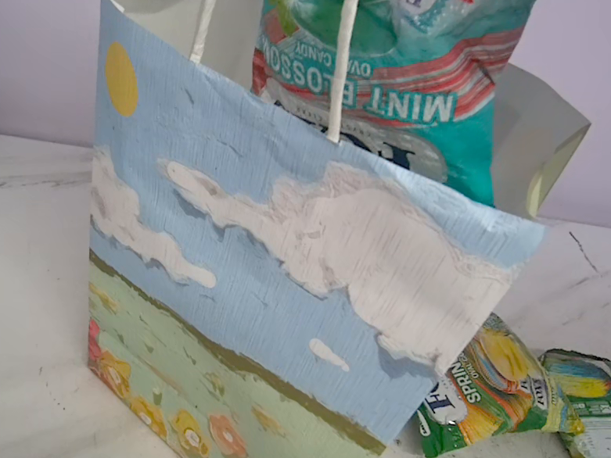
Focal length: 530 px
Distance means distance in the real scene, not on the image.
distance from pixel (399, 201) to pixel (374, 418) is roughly one hundred three millimetres
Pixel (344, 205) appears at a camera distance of two hundred nine millimetres.
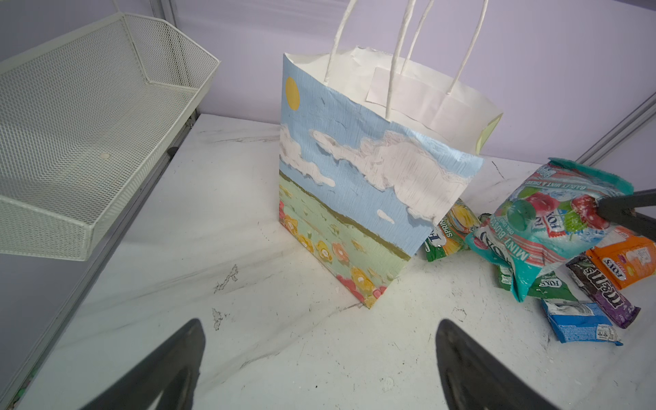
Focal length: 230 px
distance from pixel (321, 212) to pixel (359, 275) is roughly one hundred one millimetres
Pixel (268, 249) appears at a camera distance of three hundred ninety-five millimetres.
